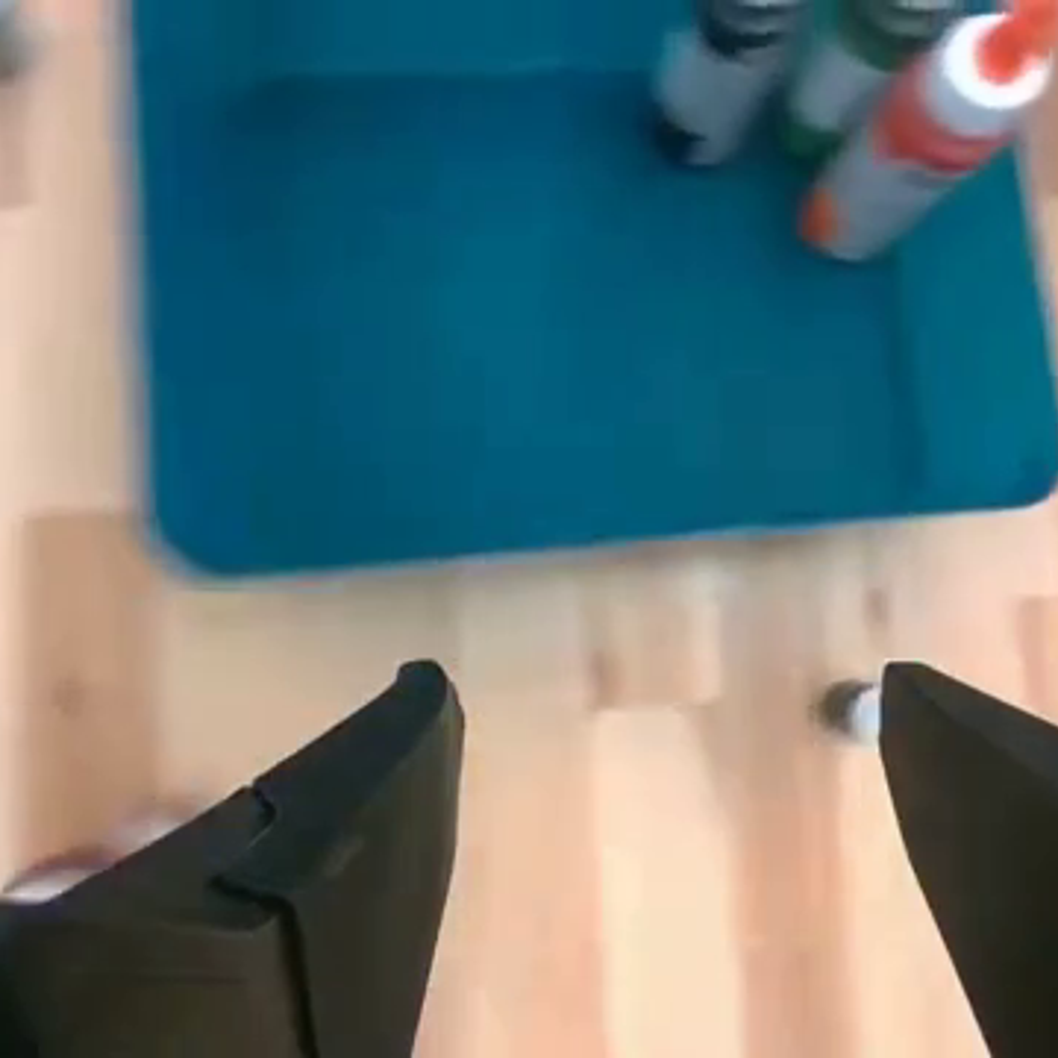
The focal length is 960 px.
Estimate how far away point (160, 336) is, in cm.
24.5
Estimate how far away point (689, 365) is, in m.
0.332
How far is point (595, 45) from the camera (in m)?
0.324
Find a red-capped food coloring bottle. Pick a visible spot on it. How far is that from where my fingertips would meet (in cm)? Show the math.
Where the fingertips would meet: at (673, 696), depth ~ 10.9 cm
Red-capped food coloring bottle: at (953, 104), depth ~ 25.1 cm
Forward = object depth - fingertip depth = 25.1 - 10.9 = 14.2 cm
Right of the fingertips ~ 8.8 cm
Down from the fingertips ~ -13.2 cm
Distance = sqrt(forward**2 + right**2 + down**2) = sqrt(14.2**2 + 8.8**2 + (-13.2)**2) = 21.3 cm
